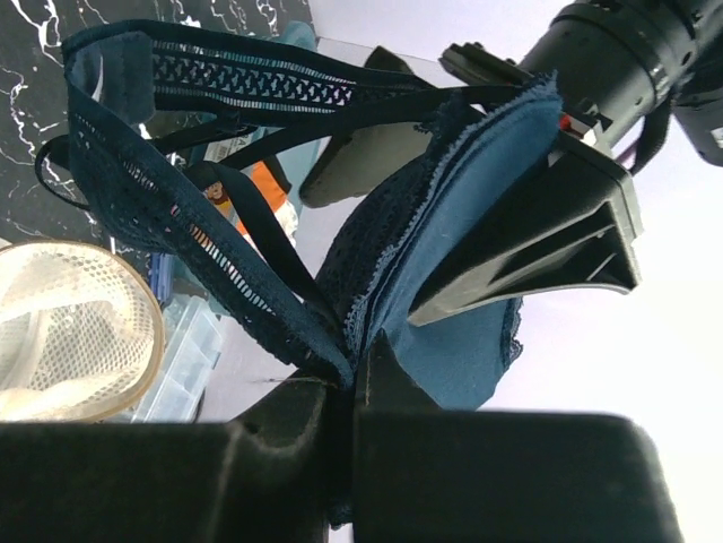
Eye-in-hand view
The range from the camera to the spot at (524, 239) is 0.159 metres.
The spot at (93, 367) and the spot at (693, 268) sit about 0.751 metres from each other.
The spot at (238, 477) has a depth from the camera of 0.035 metres.
